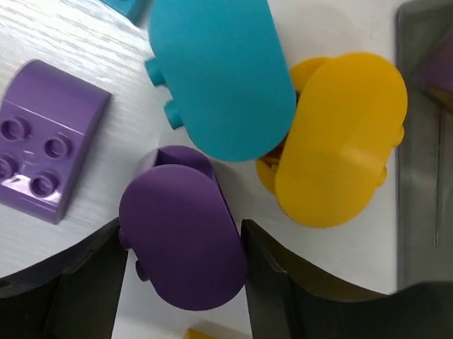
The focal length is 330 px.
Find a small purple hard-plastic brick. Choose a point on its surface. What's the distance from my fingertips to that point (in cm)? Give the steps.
Where the fingertips would meet: pixel (183, 226), depth ≈ 14.9 cm
Small purple hard-plastic brick: pixel (51, 110), depth ≈ 11.9 cm
Ahead = object depth − fingertip depth = 11.9 − 14.9 = -3.0 cm
Right of the fingertips ≈ -4.7 cm
Down from the fingertips ≈ -4.5 cm
Straight-line distance = √(ahead² + right² + down²) = √((-3.0)² + (-4.7)² + (-4.5)²) = 7.2 cm
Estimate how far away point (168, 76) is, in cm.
10.5
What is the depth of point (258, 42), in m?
0.102
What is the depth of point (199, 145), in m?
0.112
